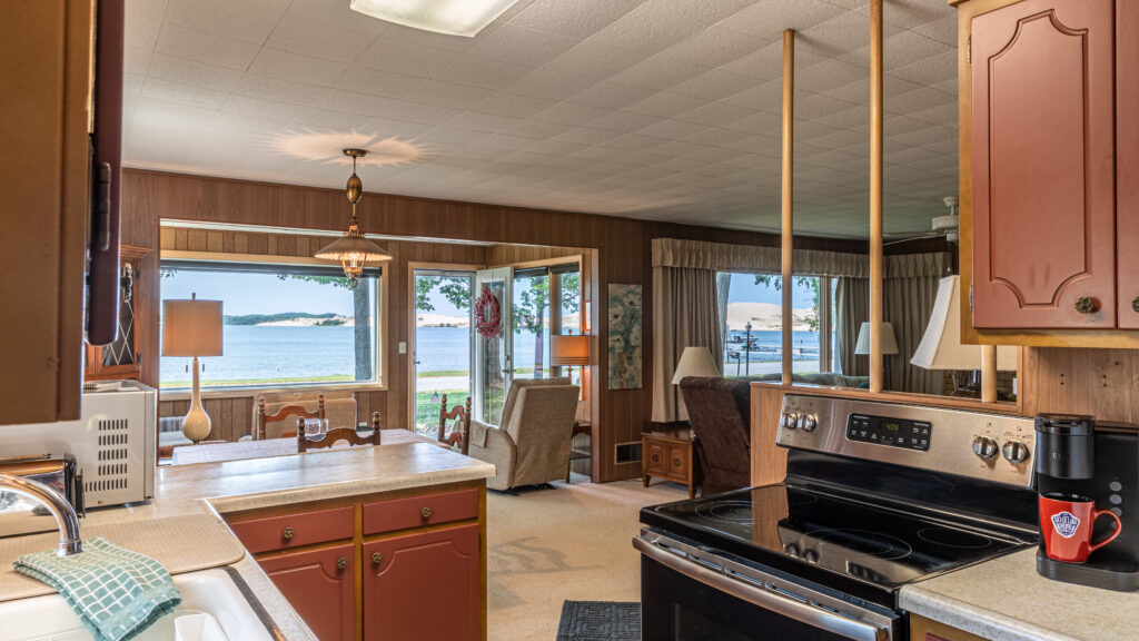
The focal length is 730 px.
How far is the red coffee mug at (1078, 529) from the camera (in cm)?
142.9
